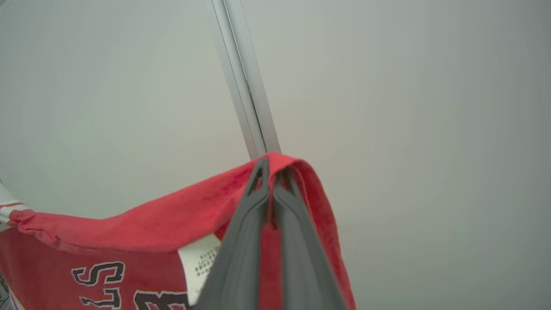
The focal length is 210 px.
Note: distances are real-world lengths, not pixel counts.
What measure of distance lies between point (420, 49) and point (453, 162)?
21.3cm

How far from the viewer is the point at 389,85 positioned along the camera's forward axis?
1.239 feet

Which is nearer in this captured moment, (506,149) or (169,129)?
(506,149)

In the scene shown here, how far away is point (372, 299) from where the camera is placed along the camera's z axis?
476mm

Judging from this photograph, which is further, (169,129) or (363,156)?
(169,129)

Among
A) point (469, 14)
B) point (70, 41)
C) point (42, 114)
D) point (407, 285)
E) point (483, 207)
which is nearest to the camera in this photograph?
point (469, 14)

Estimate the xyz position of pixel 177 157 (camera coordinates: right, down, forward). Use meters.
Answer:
(-0.234, 0.013, 0.505)

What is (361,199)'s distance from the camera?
16.97 inches

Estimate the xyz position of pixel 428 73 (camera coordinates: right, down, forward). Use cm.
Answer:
(26.9, -13.7, 36.0)

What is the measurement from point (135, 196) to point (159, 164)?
0.129 meters

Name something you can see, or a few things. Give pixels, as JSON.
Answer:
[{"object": "garment", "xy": [142, 227]}]

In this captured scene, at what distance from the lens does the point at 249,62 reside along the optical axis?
1.415 feet

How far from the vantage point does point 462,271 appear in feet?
1.362

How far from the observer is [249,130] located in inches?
17.93

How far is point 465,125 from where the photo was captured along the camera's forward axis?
0.361 metres

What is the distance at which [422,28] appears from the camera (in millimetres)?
350

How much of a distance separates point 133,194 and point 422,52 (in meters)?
0.726

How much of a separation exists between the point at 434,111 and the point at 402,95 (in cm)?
6.1
